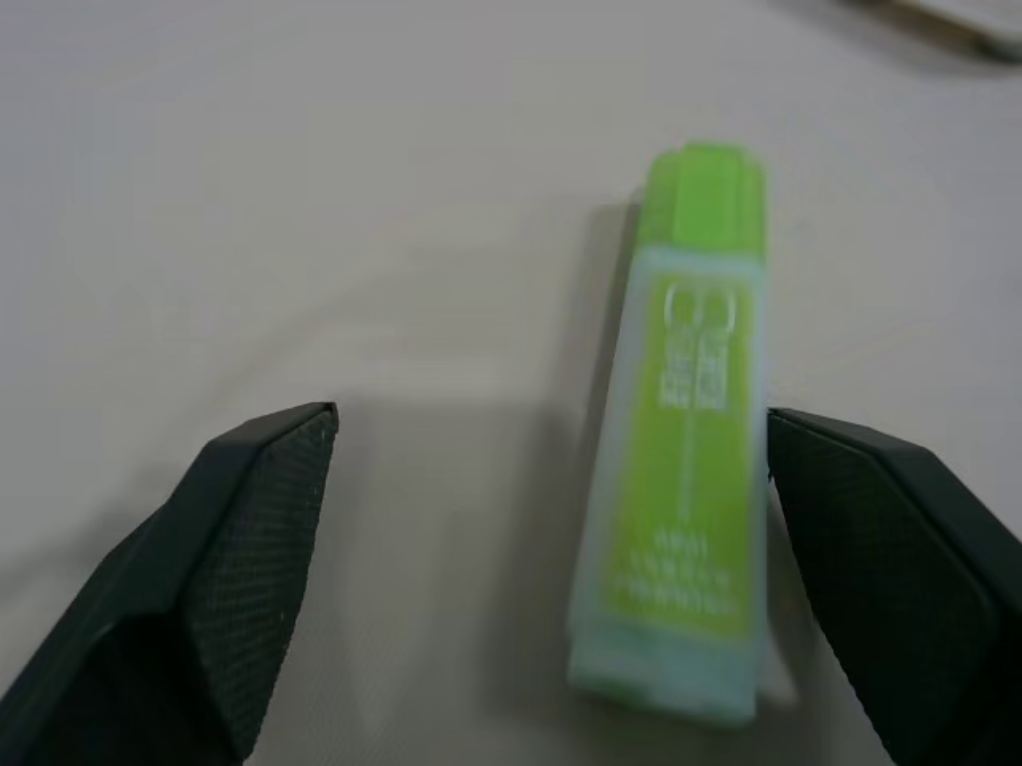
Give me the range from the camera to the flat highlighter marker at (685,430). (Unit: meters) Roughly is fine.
Roughly 0.09 meters.
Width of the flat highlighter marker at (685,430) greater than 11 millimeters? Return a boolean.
True
